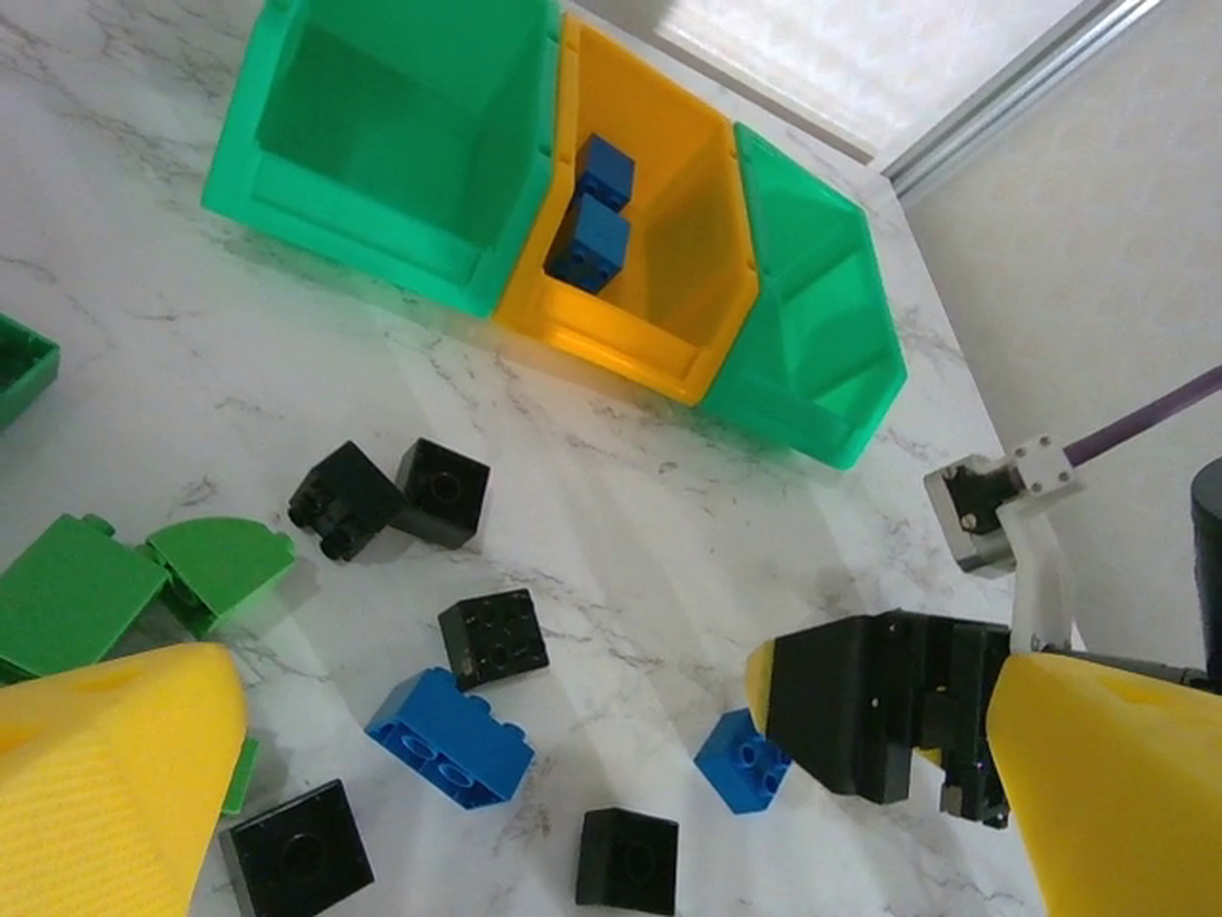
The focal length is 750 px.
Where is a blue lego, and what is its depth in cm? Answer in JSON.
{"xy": [440, 730], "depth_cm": 23.9}
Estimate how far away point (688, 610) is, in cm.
36.6
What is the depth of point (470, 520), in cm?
29.0
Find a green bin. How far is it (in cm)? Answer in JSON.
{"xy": [388, 134], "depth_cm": 38.3}
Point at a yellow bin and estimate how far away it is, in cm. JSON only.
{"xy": [663, 297], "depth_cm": 43.3}
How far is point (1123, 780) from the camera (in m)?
0.071
